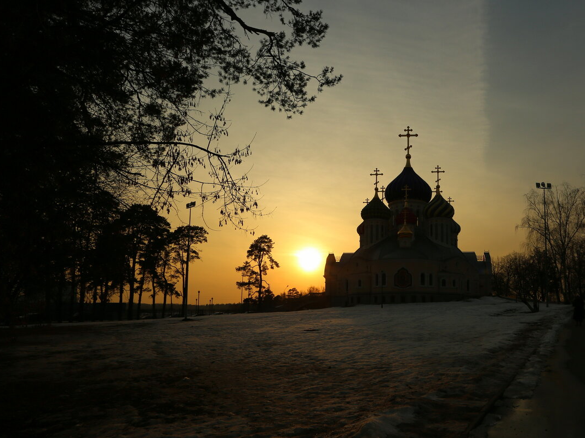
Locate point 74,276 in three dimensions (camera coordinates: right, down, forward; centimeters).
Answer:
(-681, 180, 1435)

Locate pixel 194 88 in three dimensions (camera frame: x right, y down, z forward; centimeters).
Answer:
(-207, -274, 959)

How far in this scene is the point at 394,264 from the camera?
48.7m

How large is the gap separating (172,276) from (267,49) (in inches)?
1603

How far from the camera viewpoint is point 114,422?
7.00m

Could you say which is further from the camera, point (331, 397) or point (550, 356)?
point (550, 356)

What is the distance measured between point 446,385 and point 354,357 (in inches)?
173

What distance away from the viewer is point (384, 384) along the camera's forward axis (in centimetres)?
897

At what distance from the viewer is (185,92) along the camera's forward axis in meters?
9.32

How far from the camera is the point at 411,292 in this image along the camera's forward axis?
47785 millimetres

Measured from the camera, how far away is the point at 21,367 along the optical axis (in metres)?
12.0

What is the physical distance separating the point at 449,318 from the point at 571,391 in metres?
17.5

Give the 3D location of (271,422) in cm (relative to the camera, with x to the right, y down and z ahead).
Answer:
(-31, 307, 682)

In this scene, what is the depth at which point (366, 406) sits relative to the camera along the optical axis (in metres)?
7.41

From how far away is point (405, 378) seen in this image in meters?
9.35

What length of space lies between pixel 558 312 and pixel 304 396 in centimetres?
2506

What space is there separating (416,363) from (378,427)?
215 inches

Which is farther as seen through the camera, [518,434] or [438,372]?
[438,372]

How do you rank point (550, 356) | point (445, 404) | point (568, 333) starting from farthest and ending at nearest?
point (568, 333) > point (550, 356) > point (445, 404)

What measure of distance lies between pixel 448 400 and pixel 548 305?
37078mm

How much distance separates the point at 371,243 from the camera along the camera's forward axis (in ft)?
185

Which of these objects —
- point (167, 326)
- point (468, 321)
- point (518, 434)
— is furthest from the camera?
point (167, 326)

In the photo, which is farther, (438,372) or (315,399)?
(438,372)
